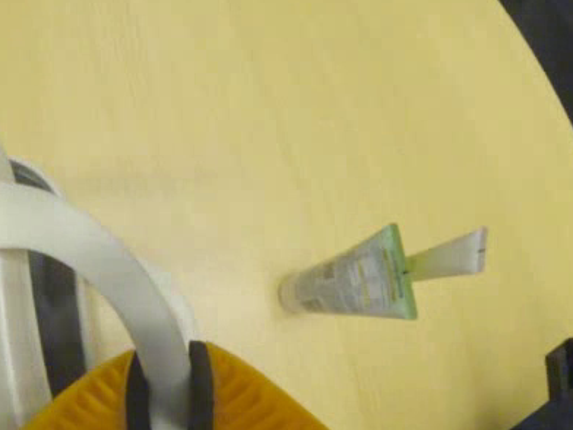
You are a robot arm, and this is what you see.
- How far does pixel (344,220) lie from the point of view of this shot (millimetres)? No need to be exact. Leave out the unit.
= 456
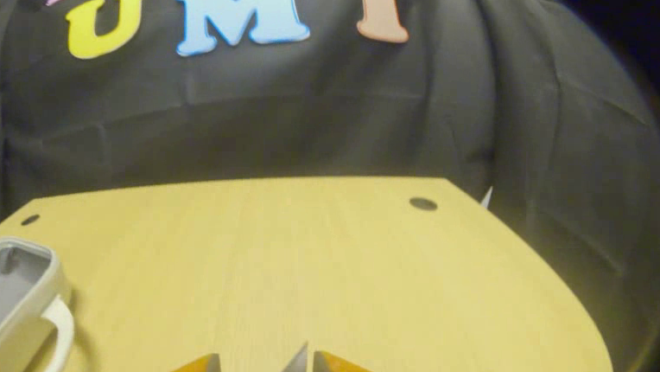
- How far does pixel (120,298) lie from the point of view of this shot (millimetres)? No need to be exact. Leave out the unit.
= 207
